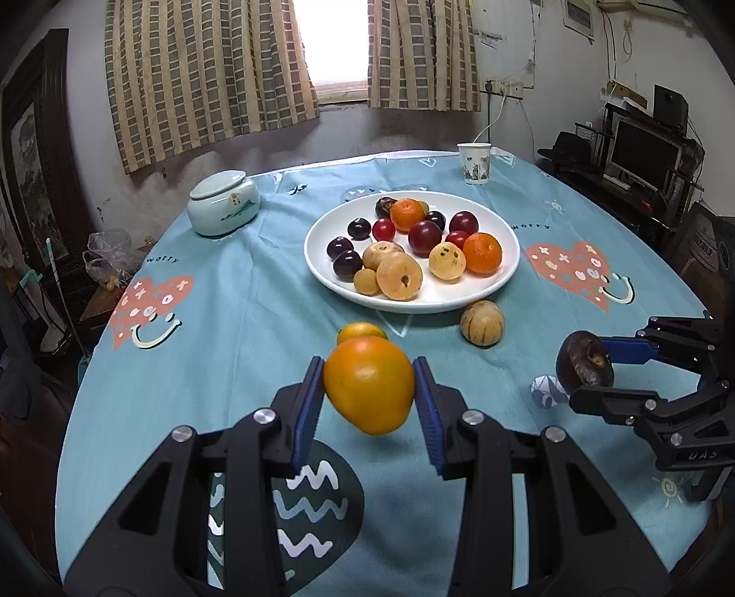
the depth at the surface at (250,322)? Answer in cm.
About 27.3 cm.

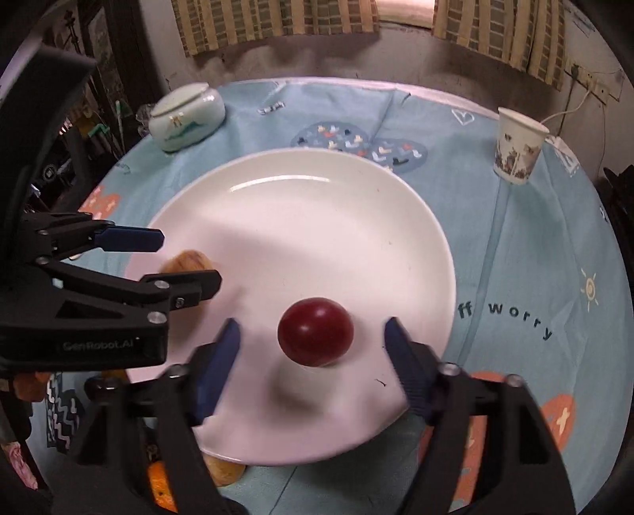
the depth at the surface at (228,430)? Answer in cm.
About 11.1 cm.

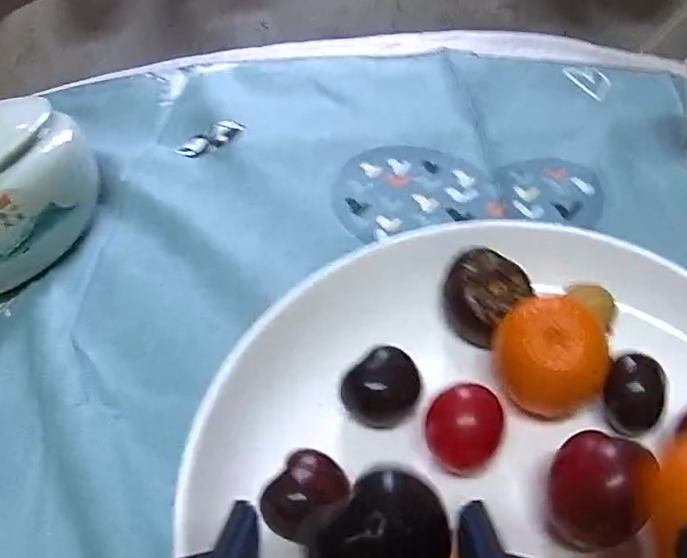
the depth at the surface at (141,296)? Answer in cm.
About 27.0 cm.

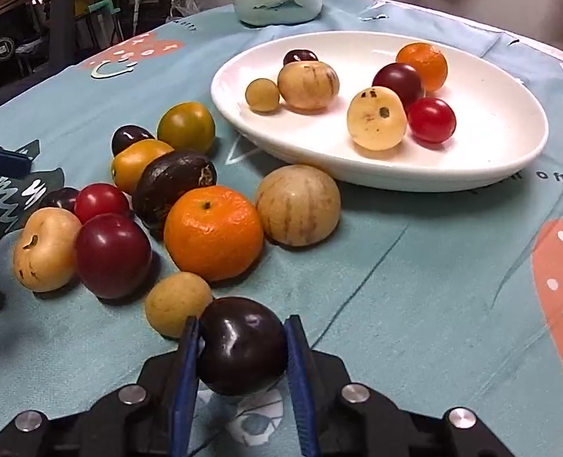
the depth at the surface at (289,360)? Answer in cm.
About 10.5 cm.

